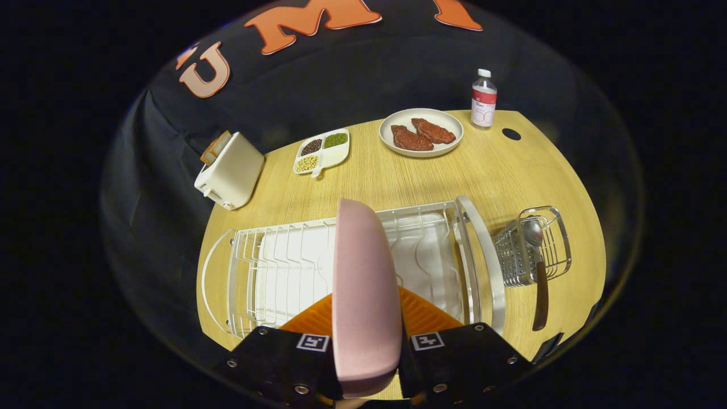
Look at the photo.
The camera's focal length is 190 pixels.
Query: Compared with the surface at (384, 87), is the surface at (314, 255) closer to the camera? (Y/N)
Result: Y
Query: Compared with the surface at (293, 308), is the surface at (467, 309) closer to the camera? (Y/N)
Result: Y
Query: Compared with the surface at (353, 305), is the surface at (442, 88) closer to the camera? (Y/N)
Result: N
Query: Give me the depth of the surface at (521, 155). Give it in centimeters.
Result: 28.7 cm
